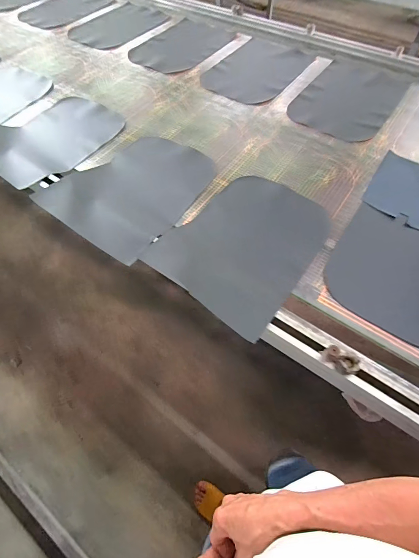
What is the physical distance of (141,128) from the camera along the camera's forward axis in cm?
95.8

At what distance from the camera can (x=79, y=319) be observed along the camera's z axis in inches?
52.89

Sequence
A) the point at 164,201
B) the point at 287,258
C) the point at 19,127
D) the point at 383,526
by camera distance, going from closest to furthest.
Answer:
the point at 383,526 < the point at 287,258 < the point at 164,201 < the point at 19,127

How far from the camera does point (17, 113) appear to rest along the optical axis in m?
0.97

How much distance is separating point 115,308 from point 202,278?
873 mm

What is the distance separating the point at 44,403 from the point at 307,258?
1.21 m

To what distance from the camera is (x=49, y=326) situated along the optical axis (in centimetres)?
134.1

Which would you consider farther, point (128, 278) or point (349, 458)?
point (128, 278)

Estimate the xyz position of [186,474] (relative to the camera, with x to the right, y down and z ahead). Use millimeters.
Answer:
(-88, 734, 1070)

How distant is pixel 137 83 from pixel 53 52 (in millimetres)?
441

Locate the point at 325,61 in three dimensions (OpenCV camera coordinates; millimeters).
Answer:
(465, -869, 1141)

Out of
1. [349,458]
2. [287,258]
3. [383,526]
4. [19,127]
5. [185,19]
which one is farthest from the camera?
[185,19]

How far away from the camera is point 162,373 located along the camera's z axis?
1306mm

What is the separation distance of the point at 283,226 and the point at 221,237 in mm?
169

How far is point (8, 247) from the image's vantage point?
151.4cm

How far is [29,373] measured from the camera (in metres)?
1.26

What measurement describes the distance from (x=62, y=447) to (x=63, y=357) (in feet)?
1.17

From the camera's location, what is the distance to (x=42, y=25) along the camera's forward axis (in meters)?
1.31

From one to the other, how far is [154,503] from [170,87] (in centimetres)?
155.0

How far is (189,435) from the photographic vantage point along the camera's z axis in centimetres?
112.1

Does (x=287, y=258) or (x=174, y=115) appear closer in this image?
(x=287, y=258)

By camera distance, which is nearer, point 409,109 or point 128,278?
point 409,109

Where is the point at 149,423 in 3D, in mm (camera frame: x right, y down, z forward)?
(-246, 589, 1166)
